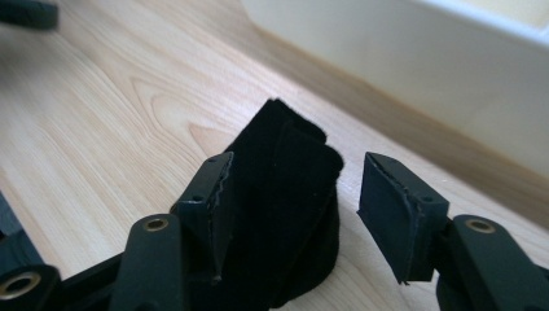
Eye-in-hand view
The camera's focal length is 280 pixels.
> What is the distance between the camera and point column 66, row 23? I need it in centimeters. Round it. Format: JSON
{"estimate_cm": 26}
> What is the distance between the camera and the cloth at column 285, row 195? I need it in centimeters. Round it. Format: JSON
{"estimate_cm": 14}
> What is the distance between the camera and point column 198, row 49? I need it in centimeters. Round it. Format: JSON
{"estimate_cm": 21}
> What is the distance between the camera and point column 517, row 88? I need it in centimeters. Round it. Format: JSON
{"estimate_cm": 10}
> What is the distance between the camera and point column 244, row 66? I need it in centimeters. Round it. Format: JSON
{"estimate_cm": 20}
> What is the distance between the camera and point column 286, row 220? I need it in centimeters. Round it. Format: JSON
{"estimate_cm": 13}
